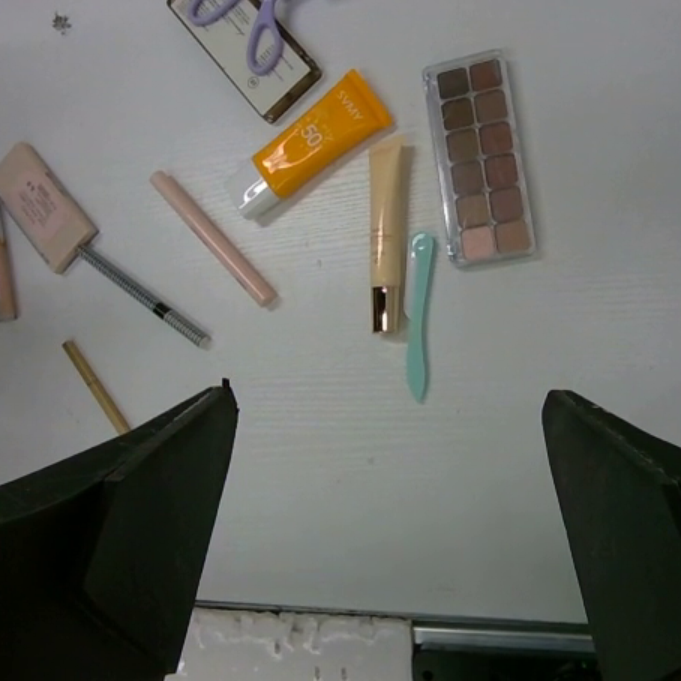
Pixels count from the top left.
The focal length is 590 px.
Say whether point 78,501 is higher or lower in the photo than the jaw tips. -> Point 78,501 is lower in the photo.
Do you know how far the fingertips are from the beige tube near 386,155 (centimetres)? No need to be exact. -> 26 cm, roughly.
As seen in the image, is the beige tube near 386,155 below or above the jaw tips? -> The beige tube near 386,155 appears above the jaw tips in the image.
